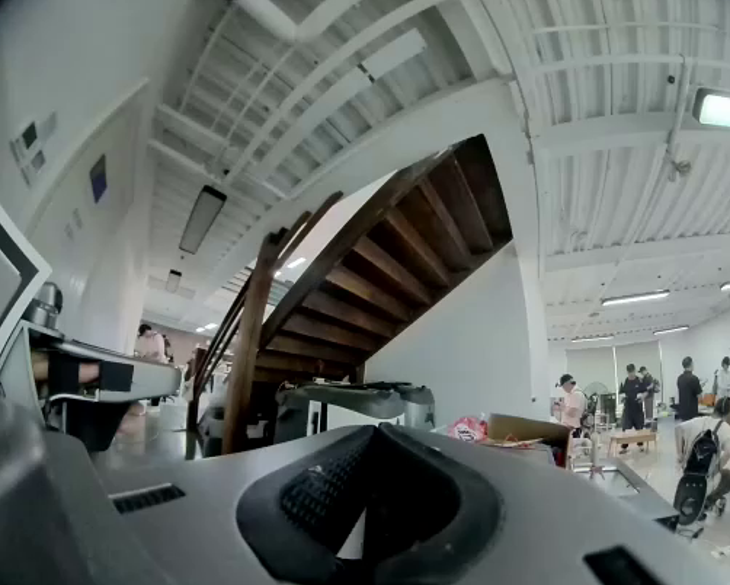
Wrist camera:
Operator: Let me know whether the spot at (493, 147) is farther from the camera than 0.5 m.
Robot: yes
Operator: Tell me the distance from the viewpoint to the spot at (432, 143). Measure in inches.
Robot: 47.5 in
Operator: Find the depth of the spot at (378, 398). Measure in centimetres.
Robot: 111.4 cm
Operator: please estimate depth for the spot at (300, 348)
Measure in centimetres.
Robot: 218.6 cm
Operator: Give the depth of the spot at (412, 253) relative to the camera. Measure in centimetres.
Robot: 185.1 cm
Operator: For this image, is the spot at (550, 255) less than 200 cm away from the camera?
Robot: no
